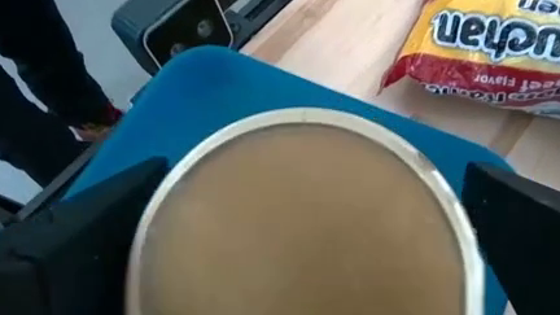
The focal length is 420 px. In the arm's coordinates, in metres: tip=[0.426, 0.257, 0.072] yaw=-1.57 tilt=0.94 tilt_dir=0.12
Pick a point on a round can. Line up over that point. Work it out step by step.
Round can: pixel (300, 221)
Going straight down, the gripper lands at: (320, 176)
Offset right in the image ≈ -0.002 m
Offset up in the image ≈ -0.021 m
Image right, in the arm's axes = (cos(yaw), sin(yaw)) = (cos(-1.57), sin(-1.57)) = (0.001, -1.000)
Image up, in the arm's axes = (-sin(yaw), cos(yaw)) = (1.000, 0.001)
Move = offset right × image right + offset up × image up = -0.002 × (0.001, -1.000) + (-0.021) × (1.000, 0.001) = (-0.021, 0.002) m
Target = tip + move = (0.426, 0.257) + (-0.021, 0.002) = (0.405, 0.259) m
Length of the move = √((-0.021)² + 0.002²) = 0.021 m
Lined up to begin with (within 0.02 m)? 0.021 ≥ 0.02, so no
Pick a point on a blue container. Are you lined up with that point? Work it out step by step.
Blue container: pixel (213, 86)
Going straight down, the gripper lands at: (320, 176)
Offset right in the image ≈ -0.037 m
Offset up in the image ≈ 0.043 m
Image right, in the arm's axes = (cos(yaw), sin(yaw)) = (cos(-1.57), sin(-1.57)) = (0.001, -1.000)
Image up, in the arm's axes = (-sin(yaw), cos(yaw)) = (1.000, 0.001)
Move = offset right × image right + offset up × image up = -0.037 × (0.001, -1.000) + 0.043 × (1.000, 0.001) = (0.043, 0.037) m
Target = tip + move = (0.426, 0.257) + (0.043, 0.037) = (0.469, 0.294) m
Length of the move = √(0.043² + 0.037²) = 0.057 m
Lined up (within 0.02 m)? 0.057 ≥ 0.02, so no
